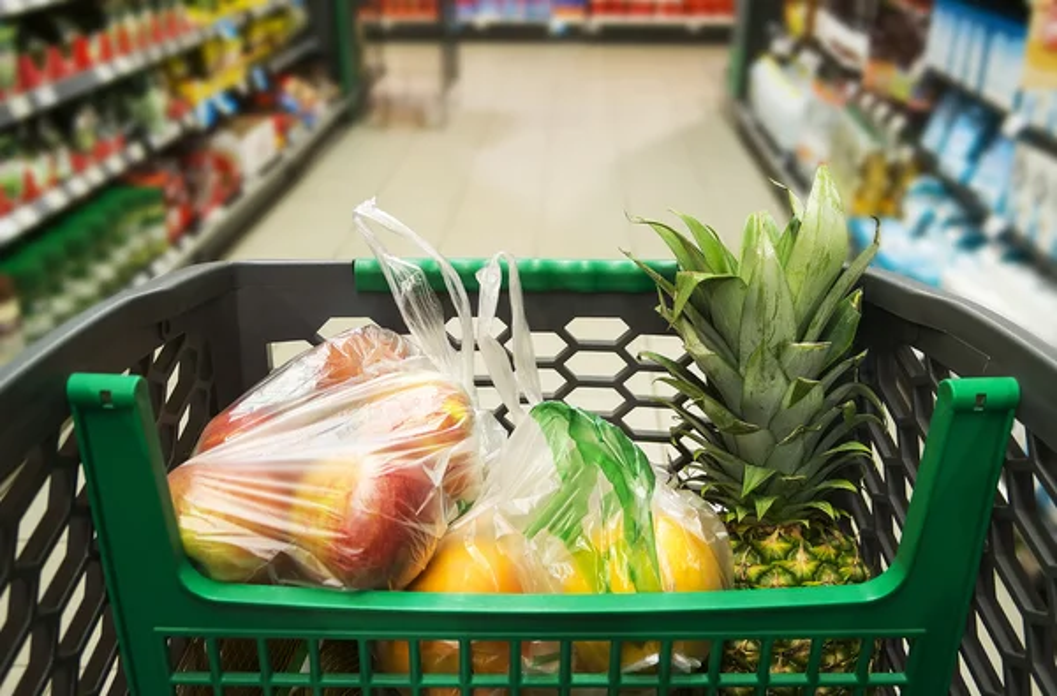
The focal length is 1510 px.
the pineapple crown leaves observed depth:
1034 millimetres
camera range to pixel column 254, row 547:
926 millimetres
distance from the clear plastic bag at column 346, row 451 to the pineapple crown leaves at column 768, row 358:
297 millimetres
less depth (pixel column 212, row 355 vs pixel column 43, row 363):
pixel column 43, row 363
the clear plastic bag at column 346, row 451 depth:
952 millimetres
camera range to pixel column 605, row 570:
975 millimetres
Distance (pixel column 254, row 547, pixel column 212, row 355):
230 millimetres
